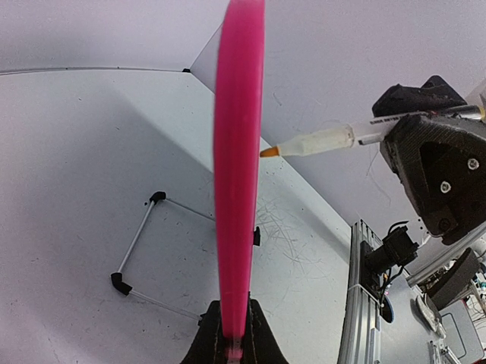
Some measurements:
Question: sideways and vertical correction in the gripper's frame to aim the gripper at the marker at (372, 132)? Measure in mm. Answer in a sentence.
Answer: Move 52 millimeters to the right and 64 millimeters up.

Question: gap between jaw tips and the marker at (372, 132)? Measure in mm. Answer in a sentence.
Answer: It measures 86 millimeters.

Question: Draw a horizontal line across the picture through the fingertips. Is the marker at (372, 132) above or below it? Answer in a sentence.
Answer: The marker at (372, 132) appears above the fingertips in the picture.

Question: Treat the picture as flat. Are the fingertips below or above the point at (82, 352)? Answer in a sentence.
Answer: In the picture, the fingertips are above the point at (82, 352).

